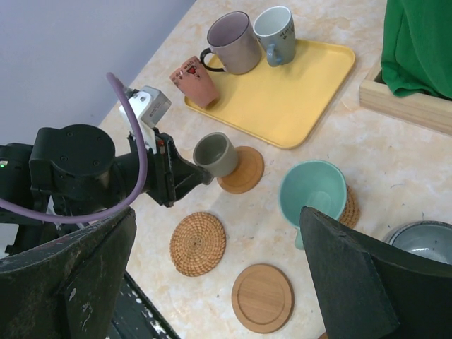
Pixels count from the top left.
Operator: The gripper needs to line up with the brown wooden coaster near column 263, row 293; what side-to-side move does that take? Use inches. Count right as positive.
Robot: 2.2
Operator: Looking down the gripper's axis, how far ahead of the tips is the teal cup near column 314, row 183? Use inches.
Robot: 6.3
Operator: How far left or right of the fingertips is the woven coaster near column 198, row 239? Use inches. Use signs: + is right.
Robot: -1.6
Operator: How far away from the viewer does the brown wooden coaster near column 263, row 293 sit? Use inches.
Robot: 15.3
Operator: Quick check: fingertips to the tray near column 275, row 104, along the approach axis, how far? Use inches.
Robot: 13.7
Operator: L/R offset to the tray near column 275, row 104 from the tips? Use inches. Count right as positive.
Robot: 3.9
Operator: How far apart sideways are the gripper tips and the teal cup near column 314, row 183, and in what direction? Use inches. Count right as positive.
Robot: 5.1
